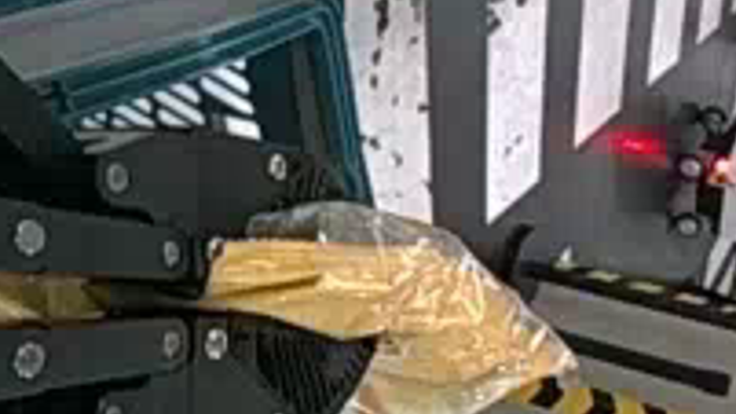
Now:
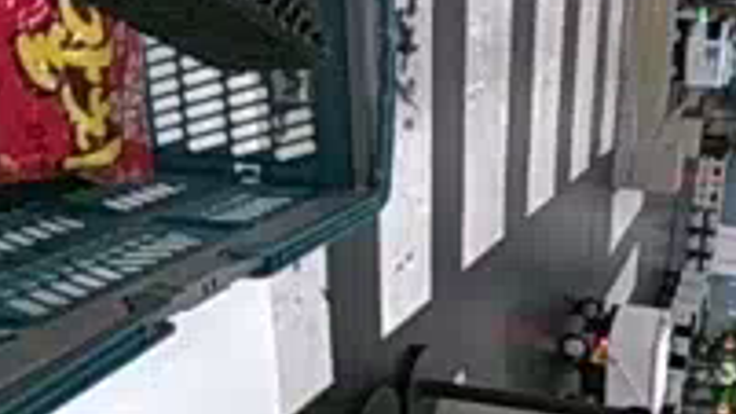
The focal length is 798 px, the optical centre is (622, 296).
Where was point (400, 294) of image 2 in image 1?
[507, 179]
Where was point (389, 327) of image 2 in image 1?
[495, 212]
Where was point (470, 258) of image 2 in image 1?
[583, 136]
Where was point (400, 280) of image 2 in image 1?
[508, 165]
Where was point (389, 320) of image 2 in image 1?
[495, 205]
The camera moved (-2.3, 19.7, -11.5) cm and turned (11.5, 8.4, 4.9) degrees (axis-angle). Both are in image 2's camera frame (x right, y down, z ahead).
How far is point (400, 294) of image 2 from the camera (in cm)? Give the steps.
Match in image 1: (507, 179)
Lens distortion: small
With the camera's turn undone = (507, 179) rotated by (-11.5, -8.4, -4.9) degrees = (382, 355)
Parallax in y = 355 - 294 = 61 px
Pixels from centre = 355 - 296 = 59 px
Depth = (focal length · move down - pixels from centre · move ahead) / parallax = (798 · 19.7 - 59 · (-11.5)) / 61 = (15720.6 - (-678.5)) / 61 = 16399.1 / 61 = 268.8 cm
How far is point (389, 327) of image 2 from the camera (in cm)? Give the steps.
Match in image 1: (495, 212)
Lens distortion: small
With the camera's turn undone = (495, 212) rotated by (-11.5, -8.4, -4.9) degrees = (371, 389)
Parallax in y = 389 - 327 = 62 px
Pixels from centre = 389 - 296 = 93 px
Depth = (focal length · move down - pixels from centre · move ahead) / parallax = (798 · 19.7 - 93 · (-11.5)) / 62 = (15720.6 - (-1069.5)) / 62 = 16790.1 / 62 = 270.8 cm
